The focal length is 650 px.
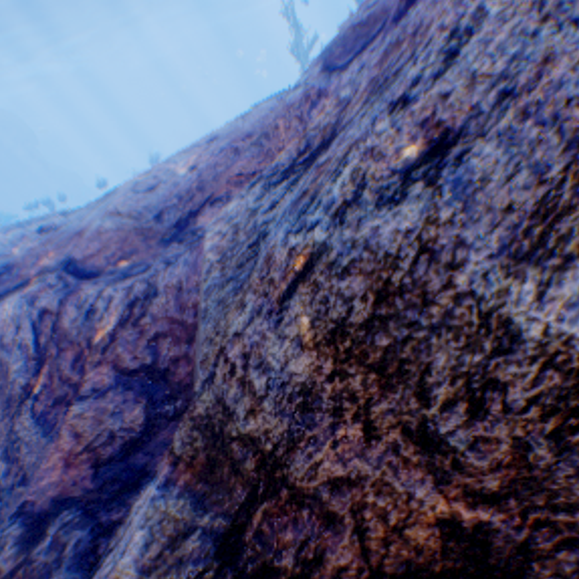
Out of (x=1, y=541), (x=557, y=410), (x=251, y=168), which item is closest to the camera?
(x=557, y=410)

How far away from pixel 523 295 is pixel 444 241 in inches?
10.7

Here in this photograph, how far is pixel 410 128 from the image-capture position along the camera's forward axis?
1962mm

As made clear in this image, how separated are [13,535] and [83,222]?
286 cm

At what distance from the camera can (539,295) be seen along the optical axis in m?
1.49

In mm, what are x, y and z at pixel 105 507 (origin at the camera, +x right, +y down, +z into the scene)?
(-873, 1036, 2894)

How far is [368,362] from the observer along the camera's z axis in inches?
67.9

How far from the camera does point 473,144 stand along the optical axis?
179cm

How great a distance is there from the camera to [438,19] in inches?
86.9

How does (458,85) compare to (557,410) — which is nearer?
(557,410)

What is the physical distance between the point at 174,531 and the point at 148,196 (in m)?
3.49

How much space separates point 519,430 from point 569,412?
0.11m

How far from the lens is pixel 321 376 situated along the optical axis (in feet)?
5.95

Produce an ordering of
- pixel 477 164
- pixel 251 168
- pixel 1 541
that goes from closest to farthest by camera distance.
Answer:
pixel 477 164 → pixel 1 541 → pixel 251 168

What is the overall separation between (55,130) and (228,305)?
6900 cm

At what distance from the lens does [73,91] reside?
3141 inches

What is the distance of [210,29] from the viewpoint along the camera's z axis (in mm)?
71390

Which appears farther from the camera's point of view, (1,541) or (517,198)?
(1,541)

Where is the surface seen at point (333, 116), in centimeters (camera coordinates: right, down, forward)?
(17, -65, 276)

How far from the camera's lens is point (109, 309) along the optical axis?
3.84 m

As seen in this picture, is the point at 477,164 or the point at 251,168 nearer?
the point at 477,164

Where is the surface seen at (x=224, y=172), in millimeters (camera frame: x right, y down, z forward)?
(-458, -762, 4766)

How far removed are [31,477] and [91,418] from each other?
31.9 inches
